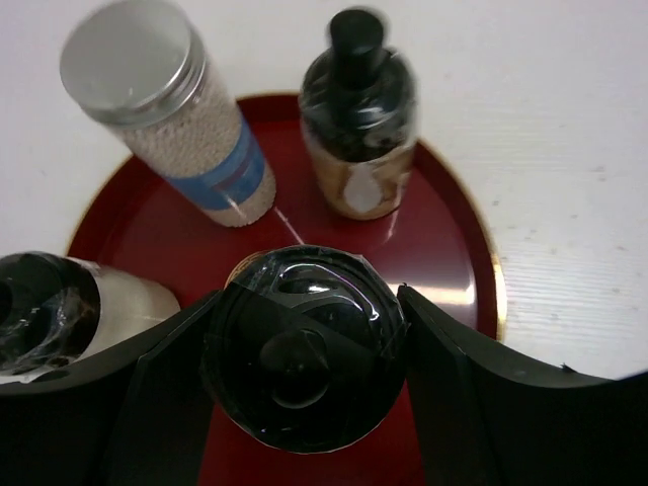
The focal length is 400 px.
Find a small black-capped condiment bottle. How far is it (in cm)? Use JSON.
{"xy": [358, 93], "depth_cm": 18.4}
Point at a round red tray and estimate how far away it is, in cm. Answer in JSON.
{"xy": [138, 228], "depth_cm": 31.0}
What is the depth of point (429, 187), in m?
0.289
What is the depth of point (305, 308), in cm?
11.4
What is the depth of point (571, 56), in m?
0.310
